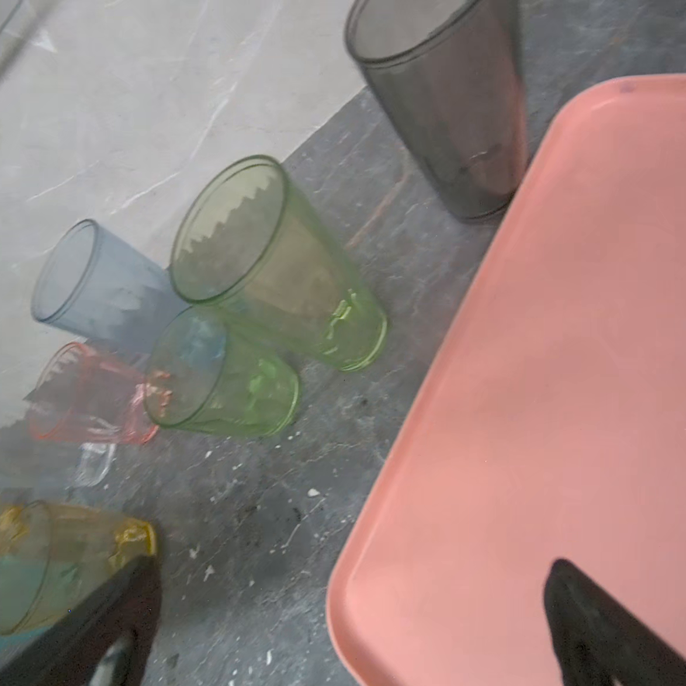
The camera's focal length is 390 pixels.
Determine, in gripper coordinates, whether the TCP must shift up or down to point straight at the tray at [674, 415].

down

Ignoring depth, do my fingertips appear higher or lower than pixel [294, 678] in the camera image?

higher

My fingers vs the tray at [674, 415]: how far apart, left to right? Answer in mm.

163 mm to the right

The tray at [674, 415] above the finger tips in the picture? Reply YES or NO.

YES

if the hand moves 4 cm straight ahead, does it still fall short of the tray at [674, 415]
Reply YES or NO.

YES

